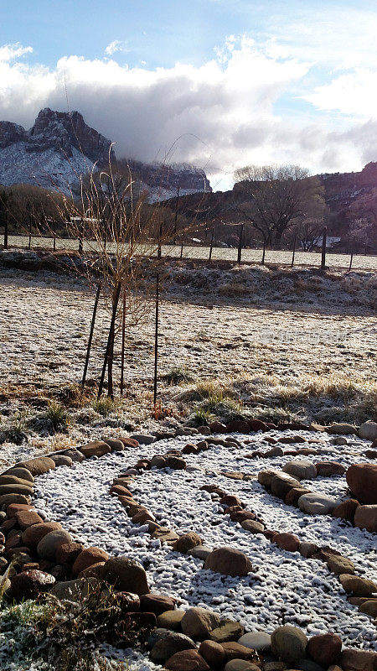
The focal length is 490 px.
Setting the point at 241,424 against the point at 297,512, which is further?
the point at 241,424

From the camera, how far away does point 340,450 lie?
483cm

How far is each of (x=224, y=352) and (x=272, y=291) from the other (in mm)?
12560

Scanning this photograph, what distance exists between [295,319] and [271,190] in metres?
48.3

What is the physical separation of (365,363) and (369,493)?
6.40 metres

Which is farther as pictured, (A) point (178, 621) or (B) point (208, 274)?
(B) point (208, 274)

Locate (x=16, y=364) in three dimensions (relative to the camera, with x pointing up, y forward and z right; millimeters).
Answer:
(-464, 7855, -2765)

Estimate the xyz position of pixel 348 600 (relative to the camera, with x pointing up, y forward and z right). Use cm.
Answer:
(-138, 255, 83)

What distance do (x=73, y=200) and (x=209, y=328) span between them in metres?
7.67

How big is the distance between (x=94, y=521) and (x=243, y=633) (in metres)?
1.31

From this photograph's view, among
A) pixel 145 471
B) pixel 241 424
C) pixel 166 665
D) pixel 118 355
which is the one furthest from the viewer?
pixel 118 355

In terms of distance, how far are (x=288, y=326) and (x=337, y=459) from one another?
9.79 meters

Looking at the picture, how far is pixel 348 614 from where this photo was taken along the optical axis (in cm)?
246

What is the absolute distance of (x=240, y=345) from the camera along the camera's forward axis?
429 inches

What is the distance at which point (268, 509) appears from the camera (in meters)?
3.54

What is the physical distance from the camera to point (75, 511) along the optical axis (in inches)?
134

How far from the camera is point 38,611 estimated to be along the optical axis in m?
2.33

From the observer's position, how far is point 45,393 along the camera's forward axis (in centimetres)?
648

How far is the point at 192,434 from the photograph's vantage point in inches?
212

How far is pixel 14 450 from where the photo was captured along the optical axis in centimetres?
474

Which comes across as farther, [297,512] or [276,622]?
[297,512]

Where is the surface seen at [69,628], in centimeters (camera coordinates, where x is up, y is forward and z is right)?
(-132, 220, -54)

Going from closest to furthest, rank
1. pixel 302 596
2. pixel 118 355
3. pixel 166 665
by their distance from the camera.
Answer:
1. pixel 166 665
2. pixel 302 596
3. pixel 118 355
